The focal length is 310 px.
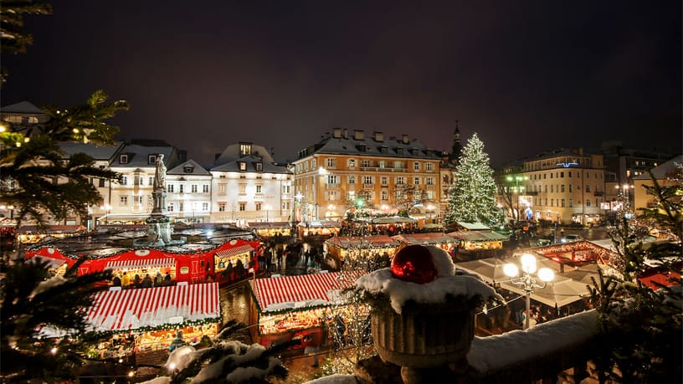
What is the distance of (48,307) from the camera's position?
154 centimetres

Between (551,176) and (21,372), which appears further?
(551,176)

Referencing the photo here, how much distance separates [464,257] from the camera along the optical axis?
22.3 meters

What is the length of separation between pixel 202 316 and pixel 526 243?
30043mm

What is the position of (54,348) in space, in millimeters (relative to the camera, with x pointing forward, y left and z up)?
(1875, 1733, -946)

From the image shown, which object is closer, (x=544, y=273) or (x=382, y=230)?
(x=544, y=273)

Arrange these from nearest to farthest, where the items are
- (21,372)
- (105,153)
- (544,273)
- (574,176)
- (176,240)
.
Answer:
(21,372)
(544,273)
(176,240)
(105,153)
(574,176)

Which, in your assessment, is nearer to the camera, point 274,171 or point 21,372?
point 21,372

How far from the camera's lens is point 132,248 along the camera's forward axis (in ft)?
54.2

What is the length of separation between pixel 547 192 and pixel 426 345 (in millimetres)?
57585

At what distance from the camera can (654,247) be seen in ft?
9.99

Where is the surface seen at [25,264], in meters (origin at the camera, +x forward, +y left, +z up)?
(1.49, 1.52, -0.35)

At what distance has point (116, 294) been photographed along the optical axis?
362 inches

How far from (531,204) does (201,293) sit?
56.1m

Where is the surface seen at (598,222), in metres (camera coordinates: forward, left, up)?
(45.28, -37.45, -4.52)

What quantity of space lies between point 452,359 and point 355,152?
4316 cm

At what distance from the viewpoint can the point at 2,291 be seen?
4.75 ft

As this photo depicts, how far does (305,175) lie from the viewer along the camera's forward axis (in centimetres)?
4794

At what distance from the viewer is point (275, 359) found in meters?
1.82

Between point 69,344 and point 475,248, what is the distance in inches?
996

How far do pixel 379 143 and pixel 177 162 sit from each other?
30.0 meters

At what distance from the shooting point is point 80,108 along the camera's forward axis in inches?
77.0

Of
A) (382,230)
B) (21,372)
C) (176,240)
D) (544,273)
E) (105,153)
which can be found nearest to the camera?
(21,372)
